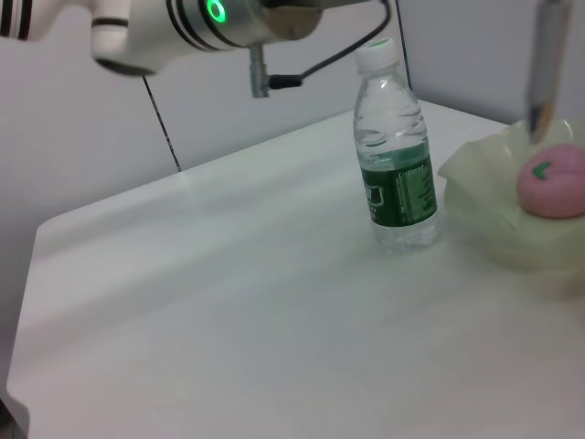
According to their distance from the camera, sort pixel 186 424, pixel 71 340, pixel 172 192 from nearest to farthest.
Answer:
pixel 186 424
pixel 71 340
pixel 172 192

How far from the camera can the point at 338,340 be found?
41.1cm

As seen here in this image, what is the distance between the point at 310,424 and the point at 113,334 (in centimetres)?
23.0

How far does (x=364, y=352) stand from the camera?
1.290 feet

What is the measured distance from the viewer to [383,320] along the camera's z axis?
41.9 cm

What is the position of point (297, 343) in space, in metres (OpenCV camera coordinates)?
(-0.001, 0.093, 0.420)

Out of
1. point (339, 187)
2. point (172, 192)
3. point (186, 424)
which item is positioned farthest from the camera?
point (172, 192)

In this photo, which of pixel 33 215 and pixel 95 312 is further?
pixel 33 215

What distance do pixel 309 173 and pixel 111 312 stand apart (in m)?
0.311

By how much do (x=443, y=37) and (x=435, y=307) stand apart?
0.517m

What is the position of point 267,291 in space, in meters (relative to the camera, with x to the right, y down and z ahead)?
(-0.028, 0.063, 0.496)

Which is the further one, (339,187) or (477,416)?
(339,187)

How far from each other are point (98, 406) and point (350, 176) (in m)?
0.389

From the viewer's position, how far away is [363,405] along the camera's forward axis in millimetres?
350

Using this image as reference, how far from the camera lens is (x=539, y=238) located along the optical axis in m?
0.459

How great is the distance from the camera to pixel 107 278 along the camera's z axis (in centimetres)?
59.7

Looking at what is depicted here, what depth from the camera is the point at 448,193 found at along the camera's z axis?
0.470 m

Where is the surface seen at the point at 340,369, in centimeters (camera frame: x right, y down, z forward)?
(2.9, 10.3, 38.4)

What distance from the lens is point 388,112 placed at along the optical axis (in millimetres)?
443

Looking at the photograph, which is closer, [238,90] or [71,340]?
[71,340]

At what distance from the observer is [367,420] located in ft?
1.113

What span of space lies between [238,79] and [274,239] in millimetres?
364

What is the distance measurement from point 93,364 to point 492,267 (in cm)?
33.5
